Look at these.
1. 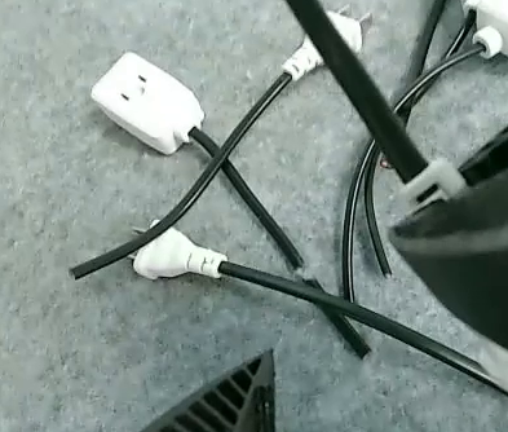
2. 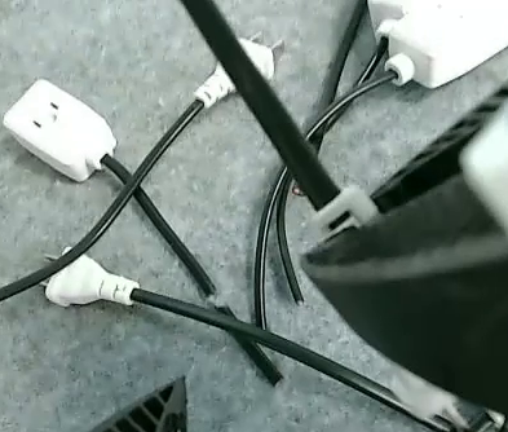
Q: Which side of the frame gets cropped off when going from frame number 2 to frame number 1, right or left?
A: right
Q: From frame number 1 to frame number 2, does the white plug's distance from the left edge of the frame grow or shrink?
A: shrink
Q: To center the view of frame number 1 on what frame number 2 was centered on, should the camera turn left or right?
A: right
